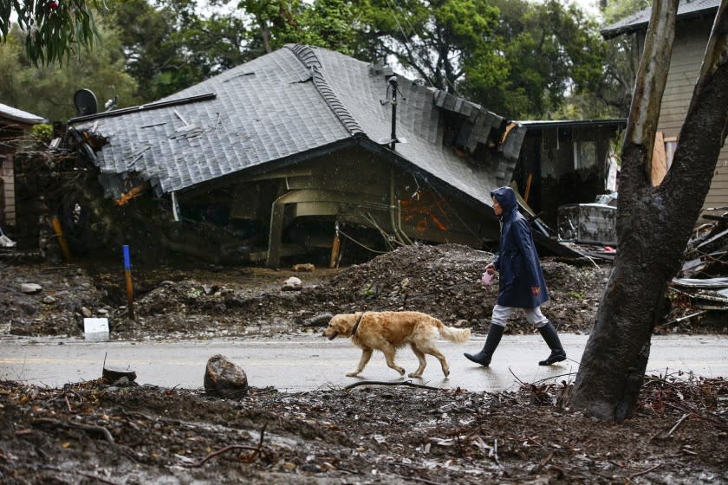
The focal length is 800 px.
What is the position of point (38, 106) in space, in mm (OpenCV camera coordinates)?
(-17681, -7416, 43500)

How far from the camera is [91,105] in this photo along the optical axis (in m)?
22.8

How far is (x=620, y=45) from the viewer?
5156 centimetres

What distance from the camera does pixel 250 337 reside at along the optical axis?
12328 millimetres

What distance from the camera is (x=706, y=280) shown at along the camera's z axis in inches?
567

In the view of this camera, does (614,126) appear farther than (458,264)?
Yes

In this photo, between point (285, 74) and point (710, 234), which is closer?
point (710, 234)

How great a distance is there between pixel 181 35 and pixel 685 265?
125ft

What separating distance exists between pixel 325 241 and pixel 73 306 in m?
6.89

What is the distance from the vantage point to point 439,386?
853cm

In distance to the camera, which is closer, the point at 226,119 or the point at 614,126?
the point at 226,119

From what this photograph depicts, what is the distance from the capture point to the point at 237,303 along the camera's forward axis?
47.4ft

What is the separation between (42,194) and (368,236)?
9858mm

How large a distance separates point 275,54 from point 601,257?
41.6 feet

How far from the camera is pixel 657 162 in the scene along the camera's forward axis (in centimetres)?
2617

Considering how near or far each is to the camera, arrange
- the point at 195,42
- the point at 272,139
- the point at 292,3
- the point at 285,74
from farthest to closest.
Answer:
the point at 195,42 → the point at 292,3 → the point at 285,74 → the point at 272,139

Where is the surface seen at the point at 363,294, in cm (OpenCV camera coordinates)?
(-1, 93, 1448)

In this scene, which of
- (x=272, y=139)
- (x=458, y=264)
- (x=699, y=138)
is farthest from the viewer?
(x=272, y=139)

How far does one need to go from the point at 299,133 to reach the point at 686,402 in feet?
44.2

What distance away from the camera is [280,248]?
19.0 metres

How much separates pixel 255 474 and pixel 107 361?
5.80 meters

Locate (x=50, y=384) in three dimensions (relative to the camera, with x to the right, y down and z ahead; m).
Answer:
(-3.26, 1.48, 8.34)

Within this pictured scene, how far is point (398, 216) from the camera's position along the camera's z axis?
64.9ft
